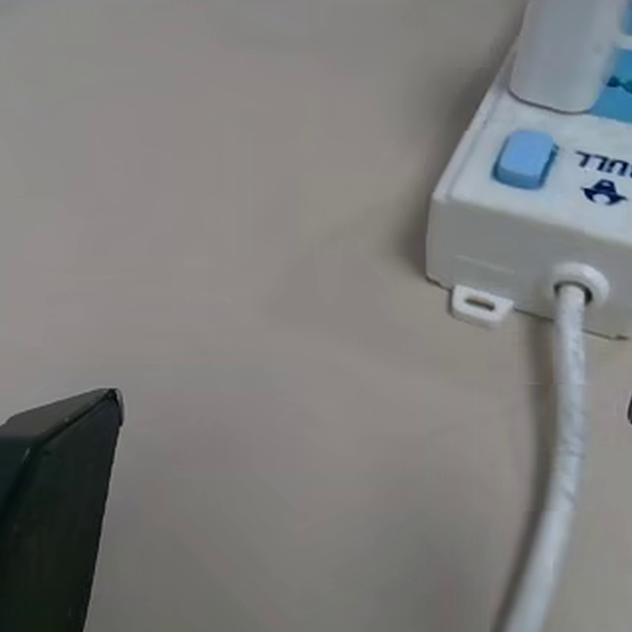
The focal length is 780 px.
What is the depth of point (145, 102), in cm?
27.3
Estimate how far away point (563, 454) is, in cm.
17.8
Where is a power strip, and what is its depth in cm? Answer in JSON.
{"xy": [547, 199], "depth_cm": 18.5}
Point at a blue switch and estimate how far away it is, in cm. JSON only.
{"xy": [526, 159], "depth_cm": 18.8}
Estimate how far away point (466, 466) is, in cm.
18.2
